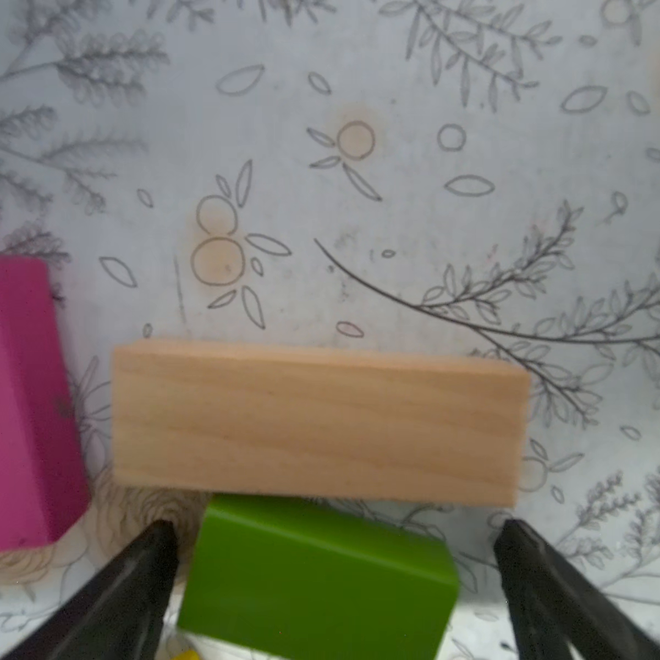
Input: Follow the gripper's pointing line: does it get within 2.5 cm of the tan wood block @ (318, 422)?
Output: no
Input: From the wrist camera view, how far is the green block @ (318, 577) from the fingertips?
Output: around 1.5 cm
